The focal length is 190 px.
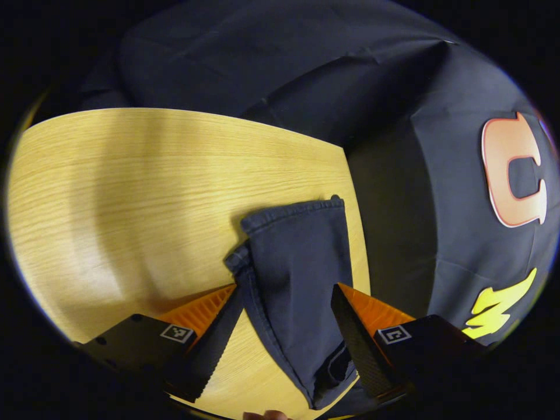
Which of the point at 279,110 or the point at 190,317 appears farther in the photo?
the point at 279,110

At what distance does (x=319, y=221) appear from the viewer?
220 mm

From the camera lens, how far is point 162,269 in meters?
0.096

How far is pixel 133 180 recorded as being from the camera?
91 millimetres

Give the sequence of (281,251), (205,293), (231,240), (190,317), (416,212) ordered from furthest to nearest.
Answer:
1. (416,212)
2. (281,251)
3. (231,240)
4. (205,293)
5. (190,317)

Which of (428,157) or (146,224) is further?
(428,157)

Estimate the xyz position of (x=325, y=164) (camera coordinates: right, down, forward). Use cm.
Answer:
(7.8, -9.0, 30.8)

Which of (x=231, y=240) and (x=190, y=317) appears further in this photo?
(x=231, y=240)

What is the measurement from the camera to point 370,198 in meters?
0.388

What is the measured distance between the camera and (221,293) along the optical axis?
0.111 m

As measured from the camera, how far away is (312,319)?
0.181m

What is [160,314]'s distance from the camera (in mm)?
84

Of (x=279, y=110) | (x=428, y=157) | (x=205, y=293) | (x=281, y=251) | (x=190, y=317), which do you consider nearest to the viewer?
(x=190, y=317)

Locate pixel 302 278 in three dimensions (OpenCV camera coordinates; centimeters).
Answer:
(2.3, 8.1, 18.1)

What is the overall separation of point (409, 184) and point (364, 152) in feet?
0.436

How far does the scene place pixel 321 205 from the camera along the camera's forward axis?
0.743 ft

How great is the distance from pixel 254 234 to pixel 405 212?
1.096 feet

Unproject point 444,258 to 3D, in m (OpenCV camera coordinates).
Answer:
(0.346, 0.115, 0.268)

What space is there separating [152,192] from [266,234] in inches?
3.80

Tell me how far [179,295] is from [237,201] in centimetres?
9.6

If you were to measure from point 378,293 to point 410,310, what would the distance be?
0.113 metres

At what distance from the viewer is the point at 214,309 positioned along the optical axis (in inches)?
3.54

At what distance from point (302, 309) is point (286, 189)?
15.4 cm
